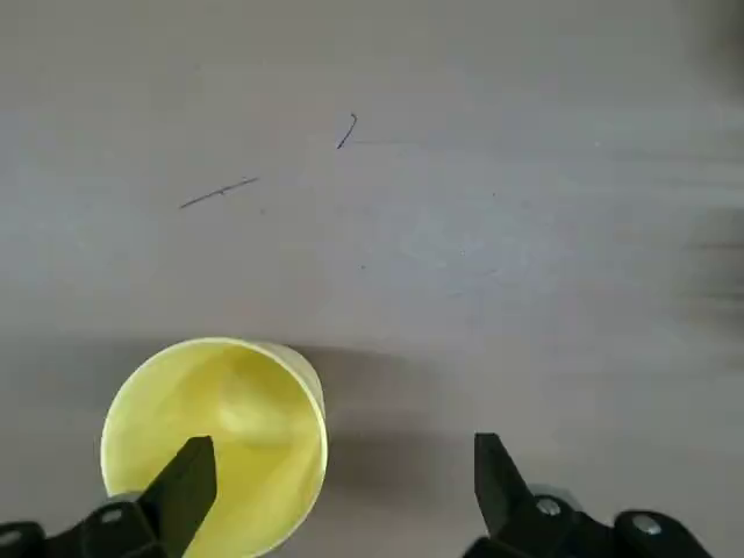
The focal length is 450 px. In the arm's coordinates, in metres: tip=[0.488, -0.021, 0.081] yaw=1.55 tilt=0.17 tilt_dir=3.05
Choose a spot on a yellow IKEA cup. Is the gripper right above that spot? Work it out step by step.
Yellow IKEA cup: pixel (247, 394)
Spot straight below the gripper: (356, 395)
Offset right in the image ≈ -0.056 m
Offset up in the image ≈ 0.002 m
Image right, in the arm's axes = (cos(yaw), sin(yaw)) = (cos(1.55), sin(1.55)) = (0.021, 1.000)
Image up, in the arm's axes = (-sin(yaw), cos(yaw)) = (-1.000, 0.021)
Move = offset right × image right + offset up × image up = -0.056 × (0.021, 1.000) + 0.002 × (-1.000, 0.021) = (-0.003, -0.056) m
New position = tip + move = (0.488, -0.021) + (-0.003, -0.056) = (0.485, -0.077) m
Distance to move = √((-0.003)² + (-0.056)²) = 0.056 m
Lined up (within 0.02 m)? 0.056 ≥ 0.02, so no
